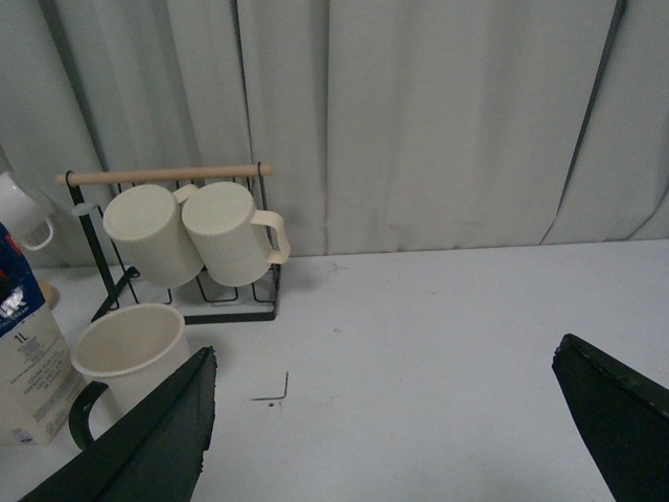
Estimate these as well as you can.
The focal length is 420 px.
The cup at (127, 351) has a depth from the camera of 41 centimetres.
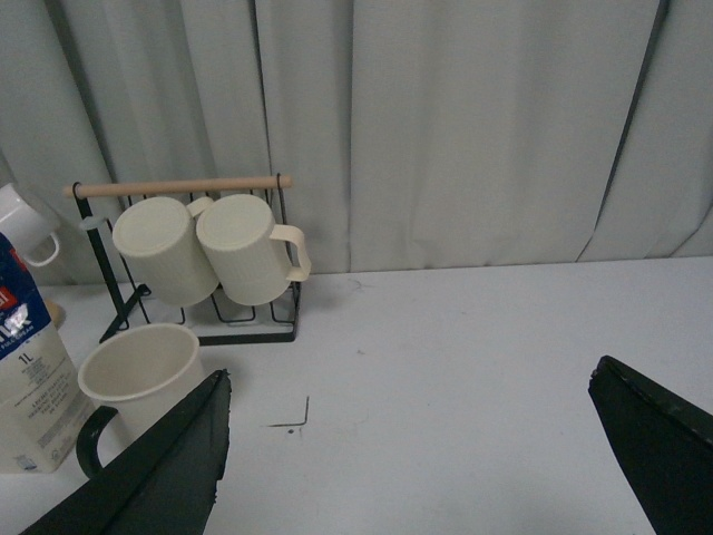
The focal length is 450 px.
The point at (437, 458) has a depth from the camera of 38 centimetres.
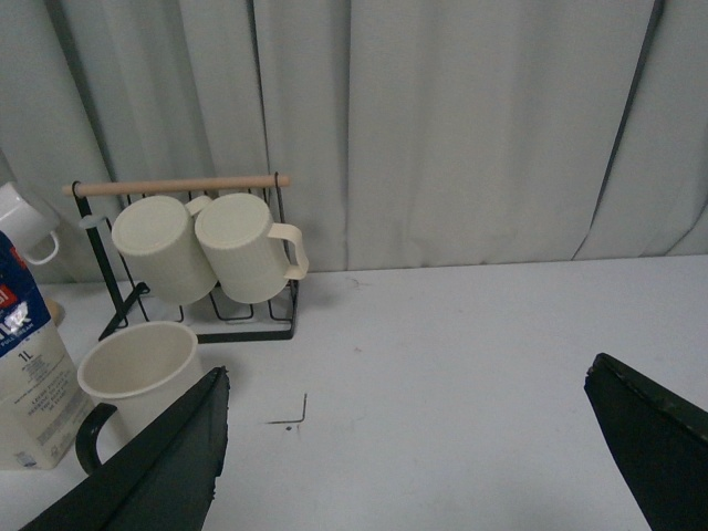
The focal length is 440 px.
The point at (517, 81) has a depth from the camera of 50 centimetres.
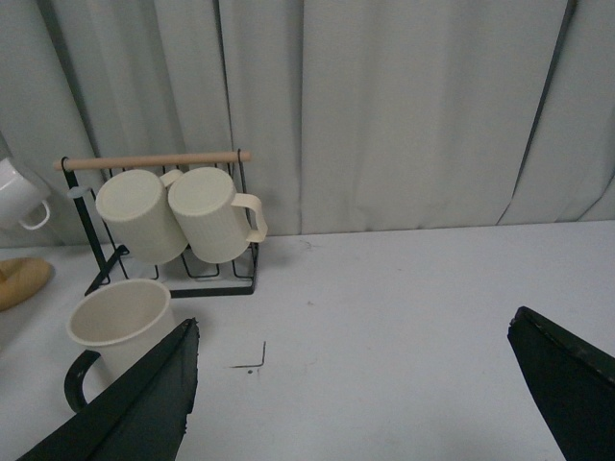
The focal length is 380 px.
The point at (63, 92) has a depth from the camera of 48 centimetres.
